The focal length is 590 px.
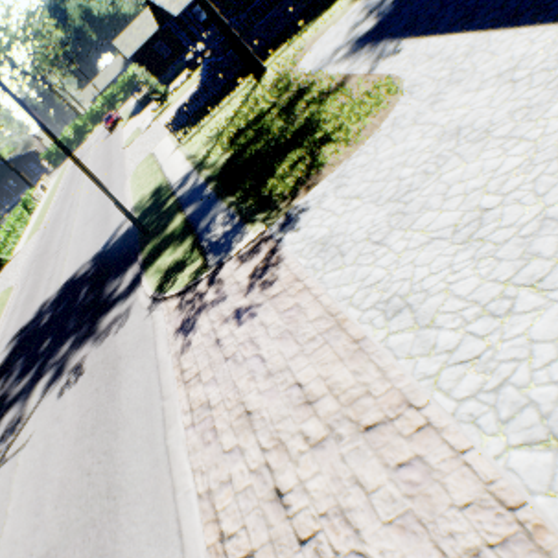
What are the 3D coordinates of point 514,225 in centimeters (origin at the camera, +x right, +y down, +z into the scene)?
(294, -70, 839)

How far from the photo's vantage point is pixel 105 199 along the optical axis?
32.3 metres

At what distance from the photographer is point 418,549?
5754 millimetres

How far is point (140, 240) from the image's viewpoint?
66.1ft

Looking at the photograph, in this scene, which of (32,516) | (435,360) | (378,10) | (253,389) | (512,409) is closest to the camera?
(512,409)

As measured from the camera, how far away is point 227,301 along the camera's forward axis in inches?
476

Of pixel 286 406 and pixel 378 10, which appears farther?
pixel 378 10

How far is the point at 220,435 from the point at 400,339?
298 centimetres

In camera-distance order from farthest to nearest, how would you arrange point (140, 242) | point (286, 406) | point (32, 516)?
point (140, 242), point (32, 516), point (286, 406)

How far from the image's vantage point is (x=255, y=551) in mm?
6855

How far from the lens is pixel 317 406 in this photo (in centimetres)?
805

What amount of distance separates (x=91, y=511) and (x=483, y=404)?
21.7 feet

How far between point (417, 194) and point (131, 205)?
1769 centimetres

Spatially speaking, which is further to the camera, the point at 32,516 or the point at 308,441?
the point at 32,516

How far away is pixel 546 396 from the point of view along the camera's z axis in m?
6.23

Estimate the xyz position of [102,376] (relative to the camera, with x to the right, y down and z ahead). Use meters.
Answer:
(-4.28, 2.35, 13.61)

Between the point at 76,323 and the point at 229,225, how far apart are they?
6.77 meters

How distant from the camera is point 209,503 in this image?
7939mm

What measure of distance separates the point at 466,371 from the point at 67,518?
23.6ft

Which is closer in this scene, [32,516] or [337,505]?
[337,505]

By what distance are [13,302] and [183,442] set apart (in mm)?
23058

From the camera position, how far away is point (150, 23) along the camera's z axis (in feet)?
191

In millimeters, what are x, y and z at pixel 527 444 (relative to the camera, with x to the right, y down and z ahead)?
(2184, 1512, 5972)
